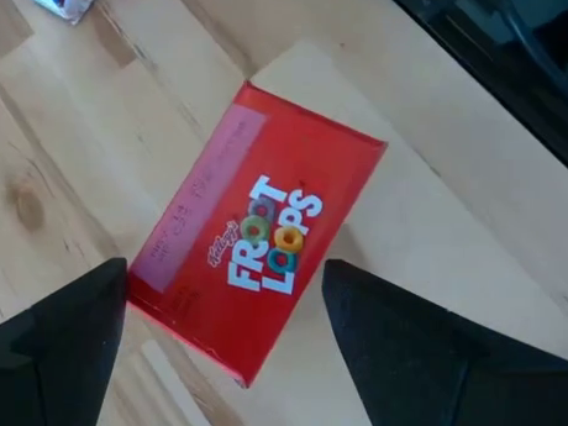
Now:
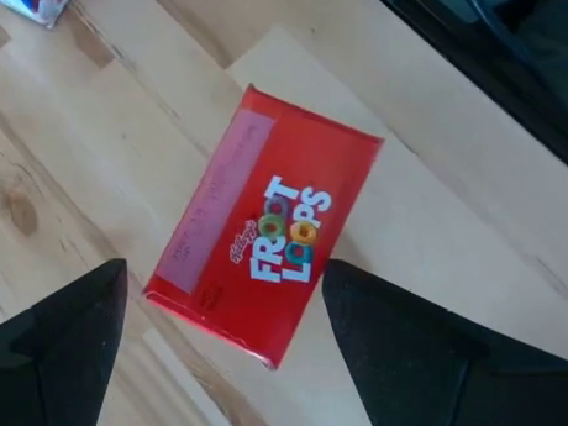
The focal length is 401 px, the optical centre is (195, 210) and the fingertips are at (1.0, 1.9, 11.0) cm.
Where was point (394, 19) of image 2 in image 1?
[426, 38]
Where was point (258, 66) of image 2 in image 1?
[282, 75]
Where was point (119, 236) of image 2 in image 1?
[124, 238]
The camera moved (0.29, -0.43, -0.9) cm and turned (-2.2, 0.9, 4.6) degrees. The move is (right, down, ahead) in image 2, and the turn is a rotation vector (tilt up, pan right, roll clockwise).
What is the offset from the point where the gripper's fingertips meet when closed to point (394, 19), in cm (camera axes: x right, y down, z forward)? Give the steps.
Same point in image 1: (426, 38)
Lens distortion: small
Without the rotation = (426, 38) rotated by (2.2, -0.9, -4.6) degrees = (407, 3)
Shift in y = 3 - 19 = -16 px
Pixels from centre = 3 - 210 = -207 px
Depth = (focal length · move down - pixels from centre · move ahead) / shift = (401 · (-0.43) - (-207) · (-0.9)) / (-16) = (-172.43 - 186.3) / (-16) = -358.73 / (-16) = 22.4 cm
Right of the camera ≈ 11.3 cm
Down from the camera ≈ -10.8 cm
Offset = (right, down, depth) - fingertips = (11.3, -10.8, 22.4) - (1.0, 1.9, 11.0) = (10.3, -12.7, 11.4) cm
Between the fingers? no
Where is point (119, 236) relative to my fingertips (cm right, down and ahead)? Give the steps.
Same point in image 1: (124, 238)
Lens distortion: small
Without the rotation = (124, 238) rotated by (2.2, -0.9, -4.6) degrees = (120, 228)
Shift in y = 228 - 236 = -8 px, too small to triangulate
Depth ≈ 24.3 cm
Right of the camera = (x - centre x) · depth / focal length = (119 - 195) · 24.3 / 401 = -4.6 cm
Down from the camera = (y - centre y) · depth / focal length = (236 - 210) · 24.3 / 401 = 1.6 cm
Offset = (right, down, depth) - fingertips = (-4.6, 1.6, 24.3) - (1.0, 1.9, 11.0) = (-5.6, -0.3, 13.3) cm
Between the fingers? no
